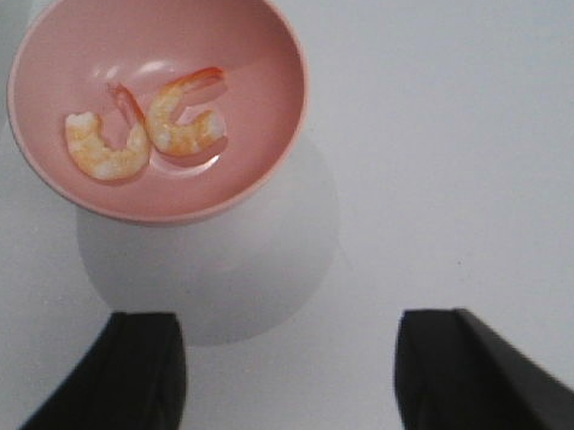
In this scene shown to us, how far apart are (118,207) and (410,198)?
0.154 metres

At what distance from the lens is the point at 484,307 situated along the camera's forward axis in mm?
309

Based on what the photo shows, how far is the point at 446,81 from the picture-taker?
0.348m

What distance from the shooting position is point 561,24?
366 mm

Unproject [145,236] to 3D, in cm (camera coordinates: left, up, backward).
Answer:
(7.4, -1.1, -30.8)

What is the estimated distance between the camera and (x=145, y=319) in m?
0.104

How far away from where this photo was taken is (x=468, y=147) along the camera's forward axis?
0.336 m

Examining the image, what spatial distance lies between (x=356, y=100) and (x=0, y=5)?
0.214 metres

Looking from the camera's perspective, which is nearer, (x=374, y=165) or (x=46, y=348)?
(x=46, y=348)

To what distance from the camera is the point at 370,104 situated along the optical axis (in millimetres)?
340

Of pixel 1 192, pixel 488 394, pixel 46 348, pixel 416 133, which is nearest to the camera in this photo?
pixel 488 394

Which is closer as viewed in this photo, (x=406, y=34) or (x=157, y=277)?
(x=157, y=277)

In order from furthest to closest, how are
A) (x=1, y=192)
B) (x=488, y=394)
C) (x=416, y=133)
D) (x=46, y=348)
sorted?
1. (x=416, y=133)
2. (x=1, y=192)
3. (x=46, y=348)
4. (x=488, y=394)

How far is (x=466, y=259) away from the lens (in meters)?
0.316

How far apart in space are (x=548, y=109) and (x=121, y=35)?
9.56 inches

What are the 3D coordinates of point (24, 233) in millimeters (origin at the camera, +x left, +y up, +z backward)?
(134, -9, -304)

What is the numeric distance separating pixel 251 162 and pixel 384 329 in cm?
10.8

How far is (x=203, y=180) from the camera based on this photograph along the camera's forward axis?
0.307 meters

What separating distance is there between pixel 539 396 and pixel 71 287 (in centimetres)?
25.9

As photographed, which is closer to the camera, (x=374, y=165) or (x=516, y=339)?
(x=516, y=339)

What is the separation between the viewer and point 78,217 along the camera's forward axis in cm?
30.9

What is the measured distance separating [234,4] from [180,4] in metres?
0.029

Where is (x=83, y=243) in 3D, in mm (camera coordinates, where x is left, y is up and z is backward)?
(104, -15, -305)
